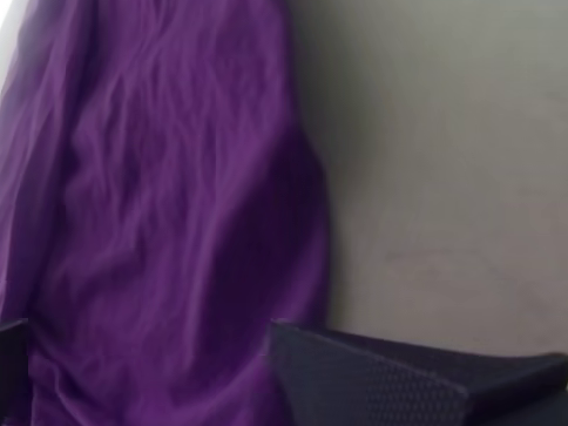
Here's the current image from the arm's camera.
So how far away from us is the shirt near column 178, row 198 in this picture?
a) 69 centimeters b) 37 centimeters c) 10 centimeters d) 19 centimeters
d
Which is farther away in this picture, the spot at pixel column 120, row 175 or the spot at pixel column 270, row 114?
a) the spot at pixel column 270, row 114 b) the spot at pixel column 120, row 175
b
Please determine how far apart the shirt near column 178, row 198 and the spot at pixel column 270, row 114 are.
a) 4 centimeters b) 7 centimeters c) 16 centimeters d) 10 centimeters
b
Give me the depth of the spot at pixel column 428, row 318.
a) 22 centimeters b) 13 centimeters
b
The spot at pixel column 455, row 26 — depth?
a) 9 centimeters b) 16 centimeters
b
Estimate how far from the lens the spot at pixel column 254, row 175 is.
a) 16 centimeters b) 8 centimeters
a
